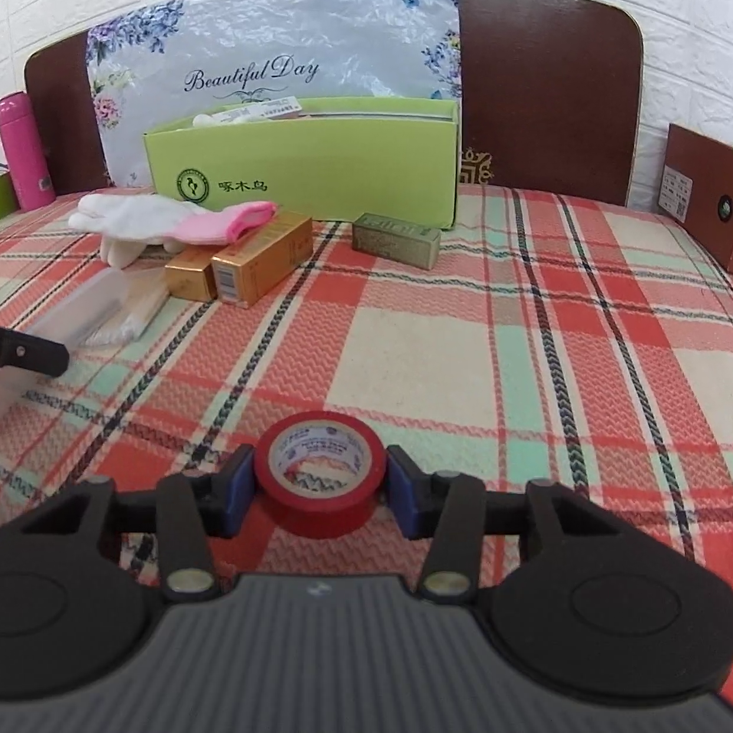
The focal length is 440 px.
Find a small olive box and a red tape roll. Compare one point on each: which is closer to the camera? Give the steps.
Small olive box: pixel (380, 236), depth: about 29.9 cm
Red tape roll: pixel (328, 502), depth: about 12.3 cm
Depths: 12.3 < 29.9
Answer: red tape roll
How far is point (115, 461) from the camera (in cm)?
17.1
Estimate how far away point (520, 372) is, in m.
0.204
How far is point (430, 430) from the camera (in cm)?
18.0
